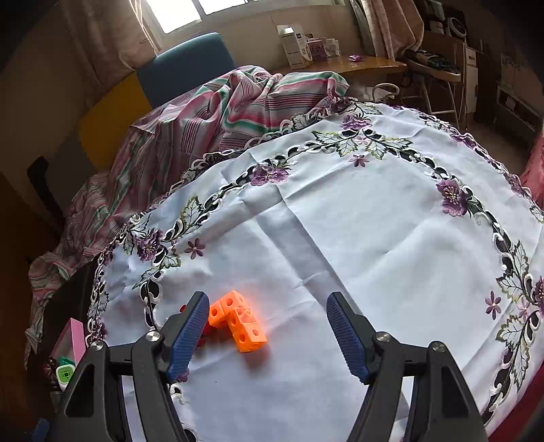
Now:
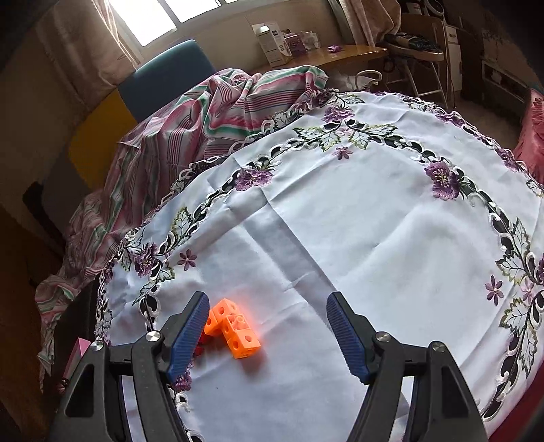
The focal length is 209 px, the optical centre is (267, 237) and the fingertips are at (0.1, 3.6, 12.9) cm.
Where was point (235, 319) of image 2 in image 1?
[244, 311]
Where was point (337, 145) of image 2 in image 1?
[354, 153]
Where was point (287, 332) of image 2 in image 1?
[294, 329]
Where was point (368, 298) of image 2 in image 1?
[375, 302]
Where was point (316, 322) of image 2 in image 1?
[323, 321]
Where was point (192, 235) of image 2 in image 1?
[202, 225]
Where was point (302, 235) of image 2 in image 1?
[316, 236]
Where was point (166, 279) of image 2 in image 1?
[171, 266]
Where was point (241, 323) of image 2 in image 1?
[249, 317]
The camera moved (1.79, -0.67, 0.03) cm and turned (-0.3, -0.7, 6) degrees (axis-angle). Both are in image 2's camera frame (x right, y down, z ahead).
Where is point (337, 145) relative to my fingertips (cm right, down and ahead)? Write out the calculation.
Match in image 1: (354, 153)
Lens distortion: too large to triangulate
Depth by eye ≈ 28.4 cm
Right of the camera ≈ 10.7 cm
Down from the camera ≈ -14.0 cm
From the fingertips = (right, down, depth) − fingertips = (10.7, -14.0, 28.4) − (0.1, 3.6, 12.9) = (10.6, -17.6, 15.5) cm
Between the fingers? no
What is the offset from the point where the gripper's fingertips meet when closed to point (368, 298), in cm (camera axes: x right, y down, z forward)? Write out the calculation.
Match in image 1: (375, 302)
Lens distortion: too large to triangulate
Depth by eye ≈ 16.5 cm
Right of the camera ≈ 9.0 cm
Down from the camera ≈ 5.4 cm
From the fingertips = (right, down, depth) − fingertips = (9.0, 5.4, 16.5) − (0.1, 3.6, 12.9) = (8.9, 1.8, 3.6) cm
Between the fingers? no
